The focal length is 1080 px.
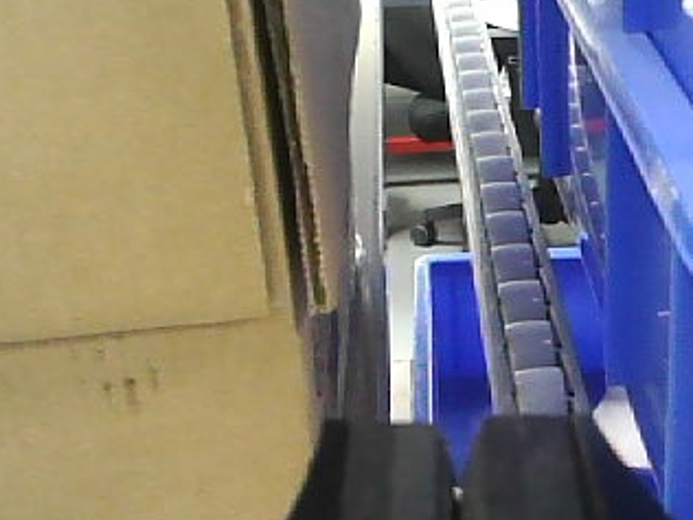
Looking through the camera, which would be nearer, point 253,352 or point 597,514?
point 597,514

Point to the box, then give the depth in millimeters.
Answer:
(5, 209), 273 millimeters

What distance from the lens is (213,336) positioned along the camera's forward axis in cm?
29.2

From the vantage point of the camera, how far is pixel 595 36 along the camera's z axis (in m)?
0.38

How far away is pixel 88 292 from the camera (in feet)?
0.94

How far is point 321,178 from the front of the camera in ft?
0.97

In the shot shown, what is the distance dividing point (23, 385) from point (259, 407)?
2.45 inches

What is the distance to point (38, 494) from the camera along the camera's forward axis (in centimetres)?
32.6

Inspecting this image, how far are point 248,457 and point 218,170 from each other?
9.3 cm

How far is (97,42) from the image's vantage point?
0.25m

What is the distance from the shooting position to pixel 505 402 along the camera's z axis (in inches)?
20.37

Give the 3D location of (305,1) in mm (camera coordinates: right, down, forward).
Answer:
(-11, -71, 296)

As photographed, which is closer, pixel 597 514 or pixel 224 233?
pixel 597 514

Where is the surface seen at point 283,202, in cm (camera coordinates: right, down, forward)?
(-1.6, -1.5, 27.8)

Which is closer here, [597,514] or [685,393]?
[597,514]

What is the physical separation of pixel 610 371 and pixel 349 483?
393 millimetres

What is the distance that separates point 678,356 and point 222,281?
5.28 inches

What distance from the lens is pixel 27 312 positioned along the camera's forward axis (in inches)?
11.41
